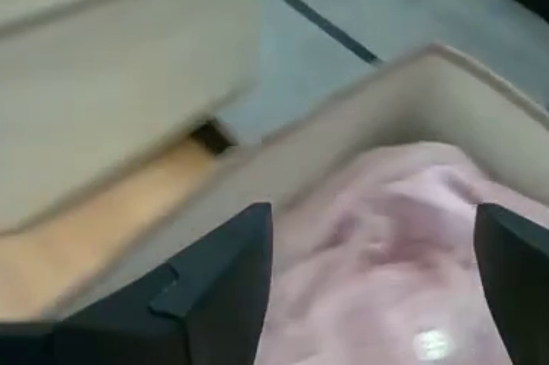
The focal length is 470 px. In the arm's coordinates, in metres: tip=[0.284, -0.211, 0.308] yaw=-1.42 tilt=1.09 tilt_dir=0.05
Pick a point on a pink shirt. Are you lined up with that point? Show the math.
Pink shirt: pixel (405, 240)
Where the gripper would land if lowered vertically: below the image
Gap right in the image ≈ 0.062 m
Gap up in the image ≈ 0.086 m
Image right, in the arm's axes = (cos(yaw), sin(yaw)) = (cos(-1.42), sin(-1.42)) = (0.150, -0.989)
Image up, in the arm's axes = (-sin(yaw), cos(yaw)) = (0.989, 0.150)
Move = gap right * image right + gap up * image up = 0.062 * (0.150, -0.989) + 0.086 * (0.989, 0.150) = (0.094, -0.048) m
New position = tip + move = (0.284, -0.211) + (0.094, -0.048) = (0.378, -0.259) m
Length of the move = sqrt(0.094^2 + (-0.048)^2) = 0.106 m
Lined up (within 0.02 m)? 0.106 >= 0.02, so no
